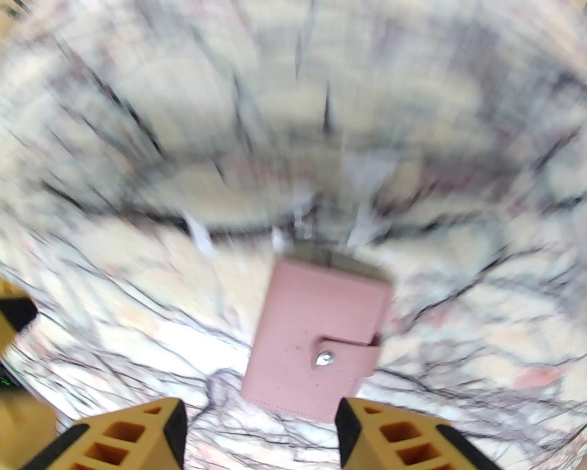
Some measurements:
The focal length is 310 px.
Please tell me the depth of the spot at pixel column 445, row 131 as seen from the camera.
17.9 centimeters.

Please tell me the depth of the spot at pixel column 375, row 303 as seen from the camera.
19.0 centimeters.

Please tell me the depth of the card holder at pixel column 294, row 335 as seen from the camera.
19.9 centimeters.

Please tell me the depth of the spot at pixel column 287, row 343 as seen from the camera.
20.0 centimeters.

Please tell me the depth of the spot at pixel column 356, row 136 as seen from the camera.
19.4 centimeters.

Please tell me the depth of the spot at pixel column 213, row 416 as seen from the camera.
22.6 centimeters.

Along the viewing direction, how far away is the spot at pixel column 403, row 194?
18.9 centimeters.

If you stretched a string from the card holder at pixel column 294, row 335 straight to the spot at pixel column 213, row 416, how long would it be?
10.9 centimeters.

